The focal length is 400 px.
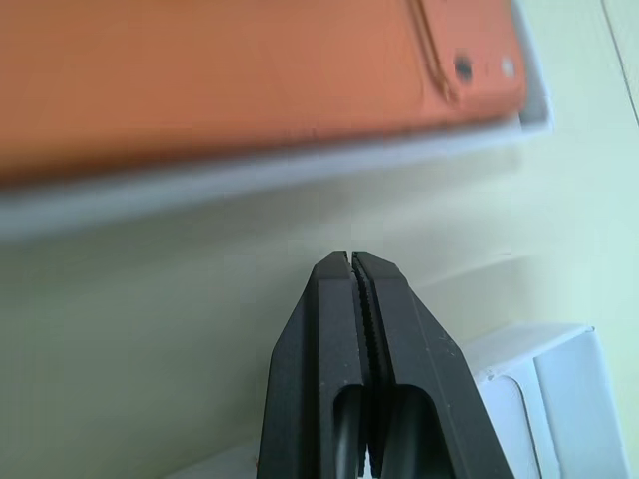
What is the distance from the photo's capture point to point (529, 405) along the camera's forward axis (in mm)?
124

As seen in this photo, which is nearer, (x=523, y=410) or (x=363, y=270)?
(x=363, y=270)

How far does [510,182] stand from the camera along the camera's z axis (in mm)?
137

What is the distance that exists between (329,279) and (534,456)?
0.329 ft

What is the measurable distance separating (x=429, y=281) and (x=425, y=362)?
0.189 ft

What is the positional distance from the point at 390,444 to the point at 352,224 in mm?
57

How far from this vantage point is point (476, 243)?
12.7 cm

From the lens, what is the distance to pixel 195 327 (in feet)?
0.287

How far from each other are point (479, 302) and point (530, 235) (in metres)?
0.036

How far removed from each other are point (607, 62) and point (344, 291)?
0.194 m

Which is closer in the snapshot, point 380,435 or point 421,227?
point 380,435

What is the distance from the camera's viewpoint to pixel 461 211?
0.411ft

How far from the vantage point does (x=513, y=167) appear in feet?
0.453

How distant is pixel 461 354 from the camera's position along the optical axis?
0.212ft

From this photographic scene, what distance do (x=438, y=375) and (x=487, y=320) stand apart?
74mm

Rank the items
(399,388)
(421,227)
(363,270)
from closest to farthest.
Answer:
1. (399,388)
2. (363,270)
3. (421,227)

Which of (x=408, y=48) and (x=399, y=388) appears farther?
(x=408, y=48)

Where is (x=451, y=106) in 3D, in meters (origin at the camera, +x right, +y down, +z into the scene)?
(0.037, -0.036, 0.105)

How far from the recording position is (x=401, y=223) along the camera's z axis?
0.113 metres

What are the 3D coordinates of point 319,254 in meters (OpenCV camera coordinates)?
(0.001, 0.004, 0.101)

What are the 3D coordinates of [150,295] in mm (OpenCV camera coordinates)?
(-36, 12, 85)

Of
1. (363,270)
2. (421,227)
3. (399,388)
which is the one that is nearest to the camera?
(399,388)

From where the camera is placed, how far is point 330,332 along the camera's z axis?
0.214ft
